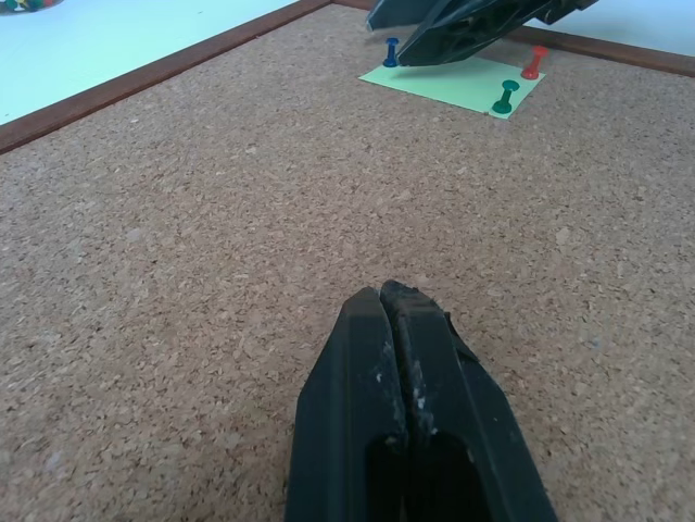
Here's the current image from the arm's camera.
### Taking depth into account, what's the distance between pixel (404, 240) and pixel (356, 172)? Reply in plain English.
Somewhere around 4 cm.

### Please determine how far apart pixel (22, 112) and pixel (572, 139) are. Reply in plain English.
About 24 cm, straight-line.

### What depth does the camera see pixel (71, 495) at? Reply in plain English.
I'd say 8 cm.

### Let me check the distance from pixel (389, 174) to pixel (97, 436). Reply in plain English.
My estimate is 11 cm.

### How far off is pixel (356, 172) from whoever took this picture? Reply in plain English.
Roughly 15 cm from the viewpoint.

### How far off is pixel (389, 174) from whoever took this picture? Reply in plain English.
Maybe 15 cm.

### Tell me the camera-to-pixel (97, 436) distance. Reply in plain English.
It's roughly 9 cm from the lens.

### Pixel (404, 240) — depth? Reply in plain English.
Its depth is about 12 cm.

